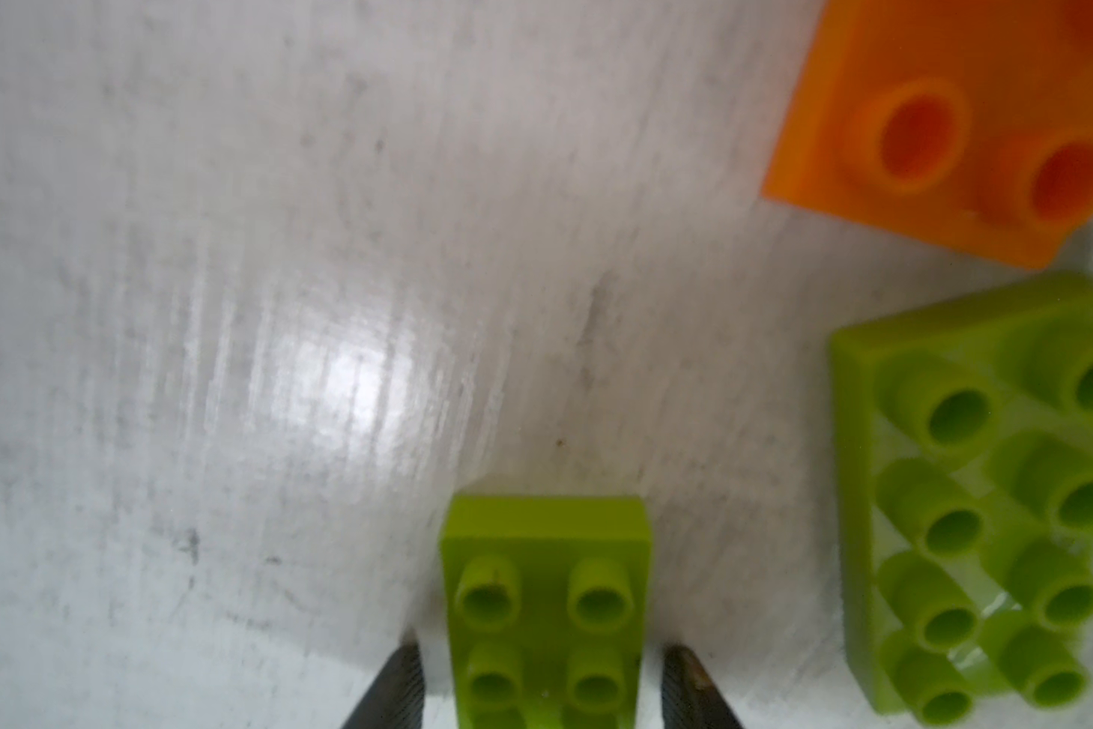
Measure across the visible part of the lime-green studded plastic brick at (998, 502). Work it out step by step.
Real span: about 6.0 cm
Edge pixels: (988, 293), (1008, 690)
Span in pixels = sqrt((1008 - 988)^2 + (690 - 293)^2) = 398 px
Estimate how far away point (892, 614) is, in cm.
7.8
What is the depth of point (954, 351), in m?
0.064
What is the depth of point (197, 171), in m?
0.066
